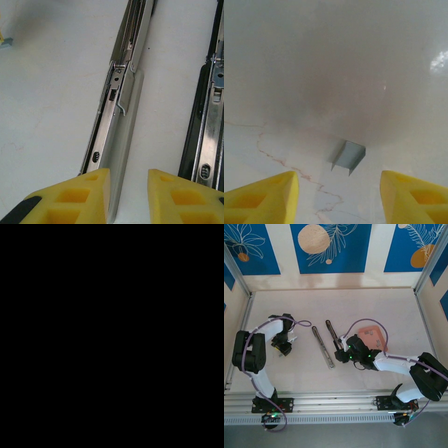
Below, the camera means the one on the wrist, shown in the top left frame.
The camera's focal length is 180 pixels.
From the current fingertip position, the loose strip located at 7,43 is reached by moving 20 centimeters to the left, 4 centimeters up and 24 centimeters forward.
